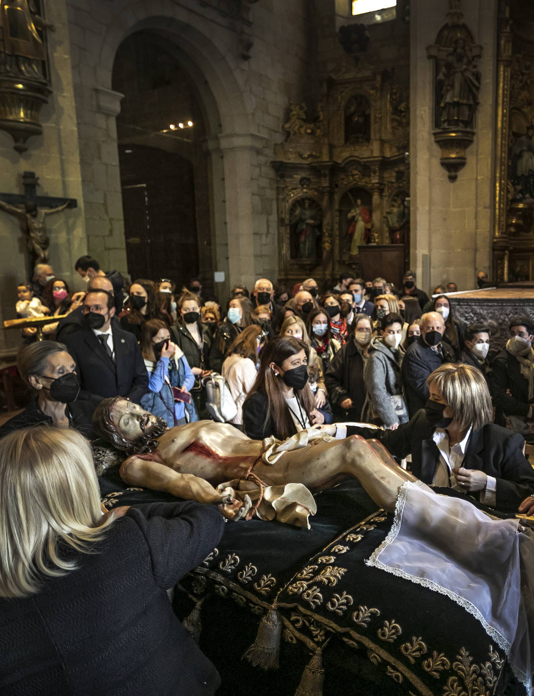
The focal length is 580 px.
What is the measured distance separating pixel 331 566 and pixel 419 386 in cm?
280

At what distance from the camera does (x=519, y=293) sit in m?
7.77

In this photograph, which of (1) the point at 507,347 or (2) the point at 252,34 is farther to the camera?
(2) the point at 252,34

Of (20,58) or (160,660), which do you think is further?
(20,58)

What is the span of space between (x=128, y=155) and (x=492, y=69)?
8.44m

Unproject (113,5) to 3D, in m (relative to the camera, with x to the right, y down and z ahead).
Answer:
(-2.75, -6.12, 10.43)

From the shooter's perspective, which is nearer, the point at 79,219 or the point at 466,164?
the point at 79,219

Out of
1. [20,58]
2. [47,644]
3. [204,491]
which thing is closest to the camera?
[47,644]

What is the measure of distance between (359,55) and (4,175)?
10966mm

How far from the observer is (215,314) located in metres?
7.29

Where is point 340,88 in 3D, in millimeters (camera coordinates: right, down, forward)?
(1953, -6901, 15500)

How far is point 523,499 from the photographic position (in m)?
2.51

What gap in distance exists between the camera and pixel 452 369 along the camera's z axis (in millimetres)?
2742

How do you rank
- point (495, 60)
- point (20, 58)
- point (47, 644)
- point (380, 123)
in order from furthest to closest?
1. point (380, 123)
2. point (495, 60)
3. point (20, 58)
4. point (47, 644)

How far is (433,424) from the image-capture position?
2.78 metres

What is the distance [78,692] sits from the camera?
55.1 inches

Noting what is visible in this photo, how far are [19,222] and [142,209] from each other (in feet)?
19.7

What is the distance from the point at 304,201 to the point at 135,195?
448 cm

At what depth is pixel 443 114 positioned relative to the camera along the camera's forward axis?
1262 cm

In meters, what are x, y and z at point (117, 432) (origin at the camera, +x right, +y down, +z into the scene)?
(-0.67, 0.38, 2.64)

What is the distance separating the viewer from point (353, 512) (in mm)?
2309

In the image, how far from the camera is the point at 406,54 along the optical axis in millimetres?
15414

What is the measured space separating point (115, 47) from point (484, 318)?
820cm
